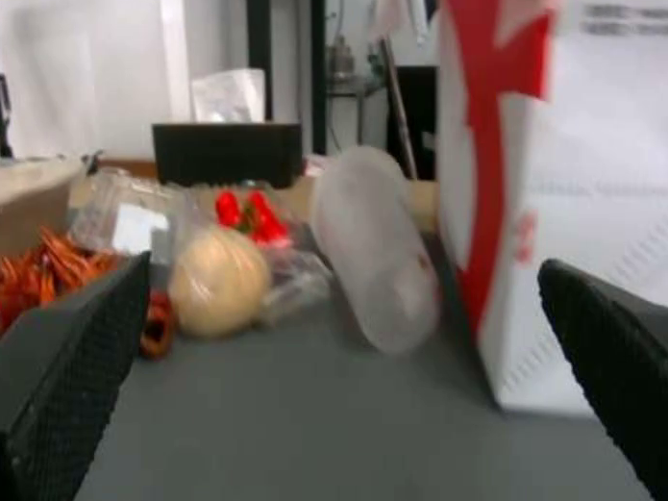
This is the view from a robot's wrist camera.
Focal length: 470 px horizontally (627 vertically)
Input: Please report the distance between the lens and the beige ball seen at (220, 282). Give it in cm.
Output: Looking through the camera, the beige ball seen at (220, 282) is about 33.7 cm away.
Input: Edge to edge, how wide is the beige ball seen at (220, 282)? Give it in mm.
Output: The beige ball seen at (220, 282) is approximately 68 mm in width.
